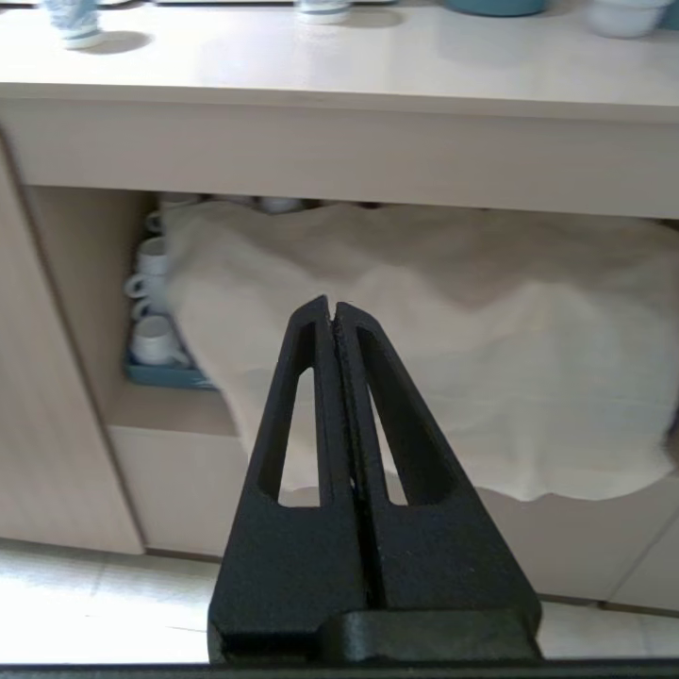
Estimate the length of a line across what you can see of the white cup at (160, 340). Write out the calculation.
Real span: about 7.3 cm
Edges: (159, 365), (161, 316)
Span in the image = sqrt((161 - 159)^2 + (365 - 316)^2) = 49 px
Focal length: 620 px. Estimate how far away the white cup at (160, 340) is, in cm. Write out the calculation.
Depth = focal length * real span / span in the image = 620 * 7.3 / 49 = 92.4 cm
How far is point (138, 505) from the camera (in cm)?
103.3
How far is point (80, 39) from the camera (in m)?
0.597
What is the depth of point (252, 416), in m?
0.841
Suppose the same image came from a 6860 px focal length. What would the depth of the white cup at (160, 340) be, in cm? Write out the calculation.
Depth = focal length * real span / span in the image = 6860 * 7.3 / 49 = 1022.0 cm
